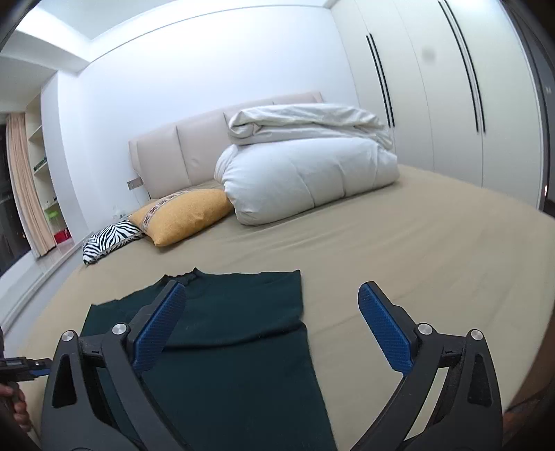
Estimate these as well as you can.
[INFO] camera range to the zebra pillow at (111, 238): 29.2 in
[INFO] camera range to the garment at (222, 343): 10.8 in
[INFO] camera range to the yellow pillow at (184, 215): 27.5 in
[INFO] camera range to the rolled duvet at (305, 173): 23.4 in
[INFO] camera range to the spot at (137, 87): 56.6 in
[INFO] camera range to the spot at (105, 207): 67.1 in
